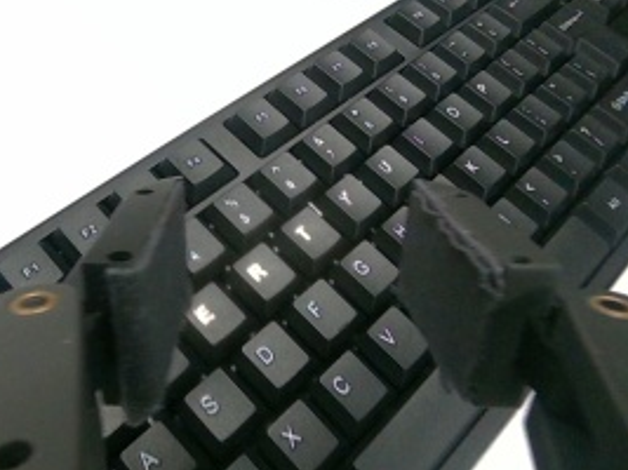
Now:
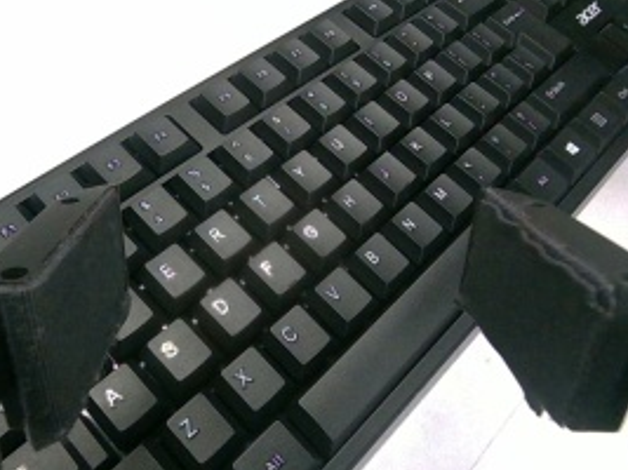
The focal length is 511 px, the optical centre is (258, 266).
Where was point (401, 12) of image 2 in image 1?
[447, 19]
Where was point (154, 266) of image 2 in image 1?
[190, 309]
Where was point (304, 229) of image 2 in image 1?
[353, 263]
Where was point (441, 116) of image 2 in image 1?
[497, 133]
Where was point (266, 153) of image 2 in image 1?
[309, 179]
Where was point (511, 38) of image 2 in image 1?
[570, 45]
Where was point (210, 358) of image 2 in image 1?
[254, 414]
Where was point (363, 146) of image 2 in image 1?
[414, 169]
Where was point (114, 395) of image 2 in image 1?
[149, 460]
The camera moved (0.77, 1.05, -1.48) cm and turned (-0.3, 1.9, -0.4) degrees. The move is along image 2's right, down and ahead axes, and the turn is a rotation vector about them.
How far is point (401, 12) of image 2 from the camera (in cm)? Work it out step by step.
Same point in image 1: (447, 19)
Lens distortion: small
With the camera's turn undone = (447, 19) rotated by (0.3, -1.9, 0.4) degrees = (430, 20)
Parallax in x = 430 - 401 = 29 px
Pixels from centre = 430 - 258 = 172 px
Depth = (focal length * move right - pixels from centre * move ahead) / parallax = (511 * 0.77 - 172 * (-1.48)) / 29 = (393.47 - (-254.56)) / 29 = 648.03 / 29 = 22.3 cm
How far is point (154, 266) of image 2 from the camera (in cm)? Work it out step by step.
Same point in image 1: (190, 309)
Lens distortion: small
With the camera's turn undone = (190, 309) rotated by (0.3, -1.9, 0.4) degrees = (172, 306)
Parallax in y = 306 - 266 = 40 px
Pixels from centre = 306 - 266 = 40 px
Depth = (focal length * move down - pixels from centre * move ahead) / parallax = (511 * 1.05 - 40 * (-1.48)) / 40 = (536.55 - (-59.2)) / 40 = 595.75 / 40 = 14.9 cm
